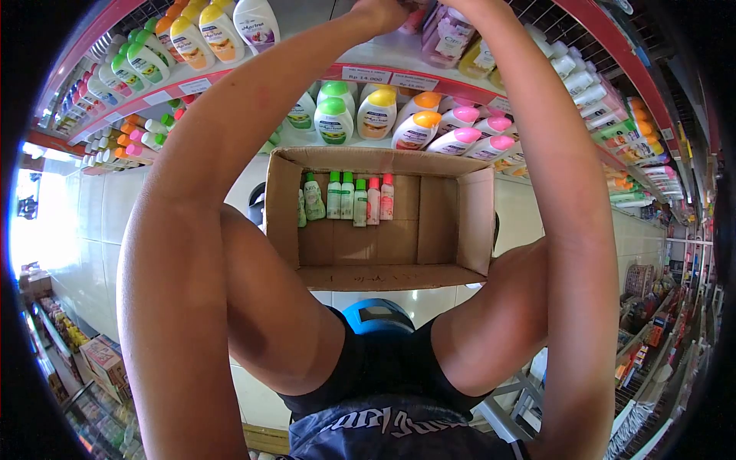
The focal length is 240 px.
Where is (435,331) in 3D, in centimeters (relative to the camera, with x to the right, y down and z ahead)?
(10.8, 17.2, 36.8)

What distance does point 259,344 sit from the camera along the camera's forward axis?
0.188 m

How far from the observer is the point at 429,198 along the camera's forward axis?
67.7cm

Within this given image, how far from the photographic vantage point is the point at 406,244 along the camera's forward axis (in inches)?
27.44

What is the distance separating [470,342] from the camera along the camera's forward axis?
0.283m

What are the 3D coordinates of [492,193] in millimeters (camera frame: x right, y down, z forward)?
(284, -89, 504)

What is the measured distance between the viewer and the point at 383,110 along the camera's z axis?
1.303 feet

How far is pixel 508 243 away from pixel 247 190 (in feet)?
2.807

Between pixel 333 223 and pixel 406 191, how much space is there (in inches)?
9.19

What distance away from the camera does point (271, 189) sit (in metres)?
0.456

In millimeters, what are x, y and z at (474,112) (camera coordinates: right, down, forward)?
(199, -234, 389)

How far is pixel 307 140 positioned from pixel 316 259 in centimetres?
33.2

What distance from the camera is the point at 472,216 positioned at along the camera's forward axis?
572 mm

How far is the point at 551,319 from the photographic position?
0.169 m

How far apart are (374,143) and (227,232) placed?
49.3 cm

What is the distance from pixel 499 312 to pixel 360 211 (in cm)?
46.8

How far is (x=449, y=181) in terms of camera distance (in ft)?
2.276
